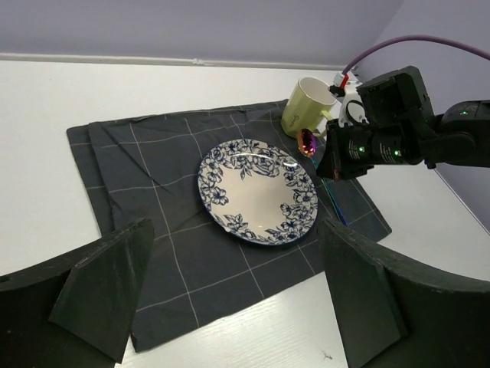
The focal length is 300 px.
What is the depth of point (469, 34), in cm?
69.4
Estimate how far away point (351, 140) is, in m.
0.449
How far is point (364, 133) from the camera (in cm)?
42.9
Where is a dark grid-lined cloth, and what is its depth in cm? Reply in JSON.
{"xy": [138, 162], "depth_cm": 47.5}
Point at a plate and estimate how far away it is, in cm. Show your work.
Pixel: (257, 192)
Endpoints: (201, 165), (315, 219)
Apparent size = sqrt((315 - 201)**2 + (219 - 165)**2) = 126 px
Actual size ~ 21.2 cm
Distance from the camera = focal length * actual size / apparent size = 300 * 21.2 / 126 = 50.5 cm
